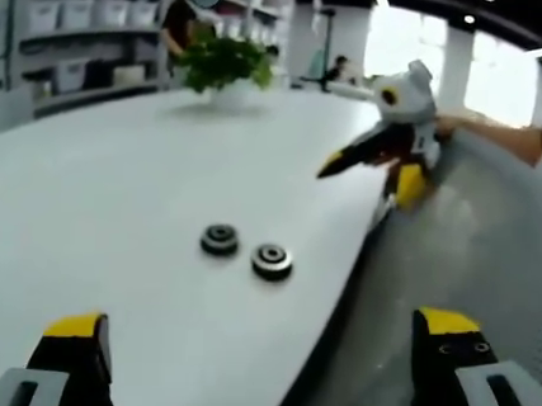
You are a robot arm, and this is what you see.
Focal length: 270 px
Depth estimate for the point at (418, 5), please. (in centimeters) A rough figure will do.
352 centimeters
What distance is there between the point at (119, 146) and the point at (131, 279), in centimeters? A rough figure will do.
43 centimeters
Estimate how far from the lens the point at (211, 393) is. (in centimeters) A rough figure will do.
16 centimeters
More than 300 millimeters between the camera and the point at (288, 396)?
No
